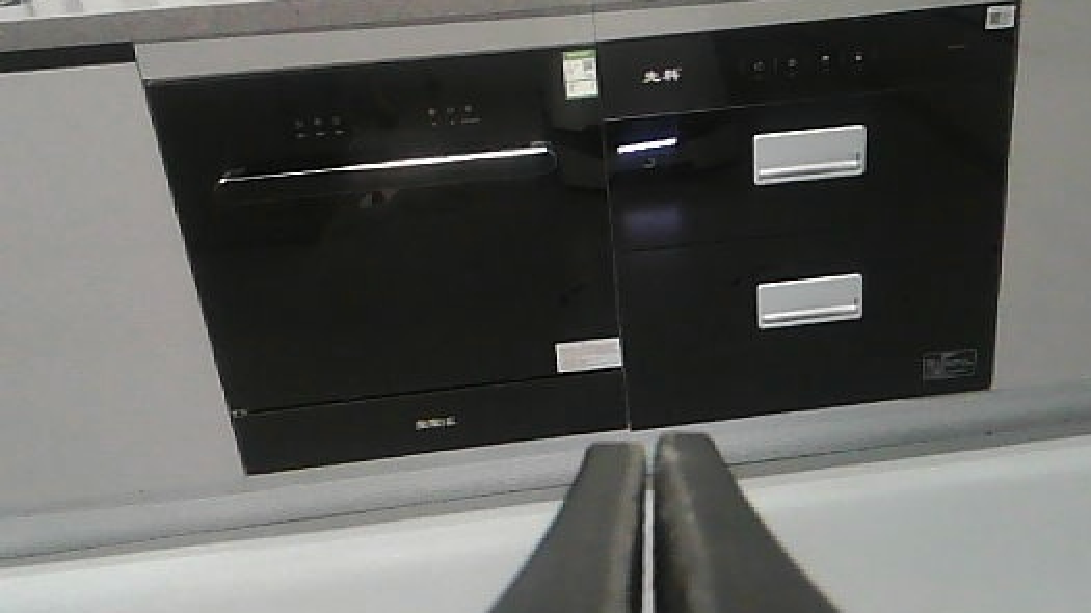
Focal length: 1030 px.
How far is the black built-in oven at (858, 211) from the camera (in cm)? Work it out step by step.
Real span ≈ 58.2 cm
Endpoints: (614, 235), (1003, 198)
Apparent span = √((1003 − 614)² + (235 − 198)²) = 391 px
Depth = focal length × real span ÷ apparent span = 1030 × 58.2 ÷ 391 = 153.3 cm
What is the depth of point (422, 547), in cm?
157.9
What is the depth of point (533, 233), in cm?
148.1
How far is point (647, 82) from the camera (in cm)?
141.5
